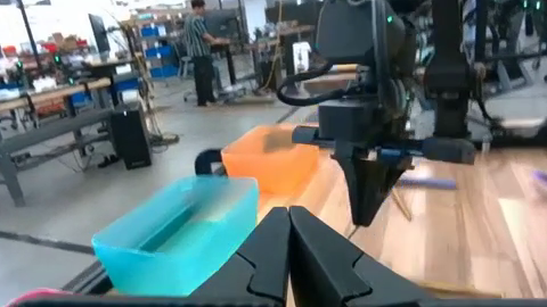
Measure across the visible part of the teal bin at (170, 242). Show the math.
Actual span ≈ 19.2 cm
Opposite edges: (113, 283), (257, 186)
Span in the image = √((257 - 113)² + (283 - 186)²) = 174 px
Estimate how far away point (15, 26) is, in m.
4.500
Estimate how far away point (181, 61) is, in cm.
545.0
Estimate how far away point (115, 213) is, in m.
2.742
